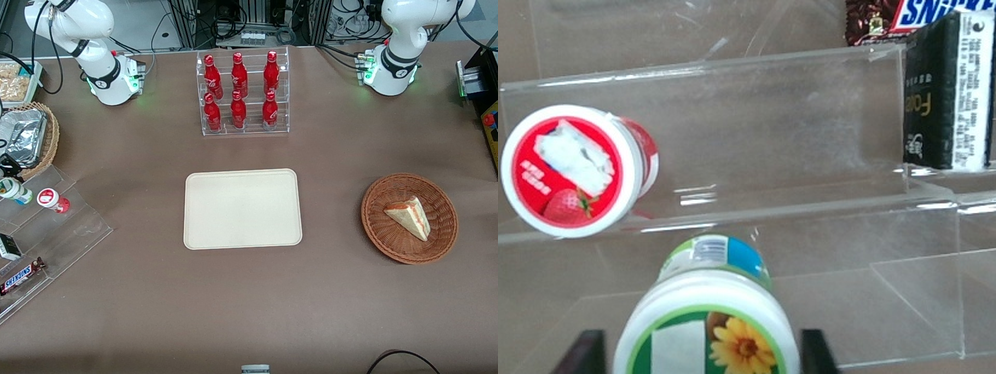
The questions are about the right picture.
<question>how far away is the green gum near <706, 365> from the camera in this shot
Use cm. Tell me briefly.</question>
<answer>Close to 12.9 centimetres.</answer>
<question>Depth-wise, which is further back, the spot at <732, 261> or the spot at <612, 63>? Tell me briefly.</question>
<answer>That would be the spot at <612, 63>.</answer>
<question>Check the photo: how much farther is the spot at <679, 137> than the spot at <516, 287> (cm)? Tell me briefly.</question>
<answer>6.5 centimetres farther.</answer>
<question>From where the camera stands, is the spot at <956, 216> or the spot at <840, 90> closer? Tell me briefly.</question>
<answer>The spot at <956, 216> is the nearer one.</answer>
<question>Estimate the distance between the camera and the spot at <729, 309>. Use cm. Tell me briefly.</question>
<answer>Estimated at 12.9 centimetres.</answer>
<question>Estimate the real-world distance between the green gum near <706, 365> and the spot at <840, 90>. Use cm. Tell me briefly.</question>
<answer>~19.1 centimetres</answer>
